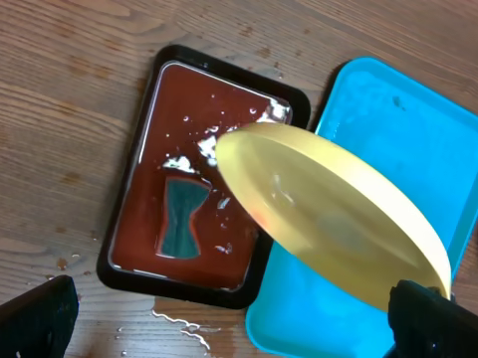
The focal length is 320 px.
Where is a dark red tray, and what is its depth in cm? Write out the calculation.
Location: (138, 199)
Endpoints: (172, 297), (237, 68)
Span in the image = √((237 - 172)² + (297 - 68)²) = 238 px
Actual span ≈ 28.2 cm
Depth = focal length × actual span / span in the image = 320 × 28.2 / 238 = 37.9 cm
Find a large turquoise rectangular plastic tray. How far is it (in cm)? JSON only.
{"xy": [412, 139], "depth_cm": 46.3}
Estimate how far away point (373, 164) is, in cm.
45.1
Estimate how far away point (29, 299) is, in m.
0.075
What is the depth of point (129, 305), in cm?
38.8
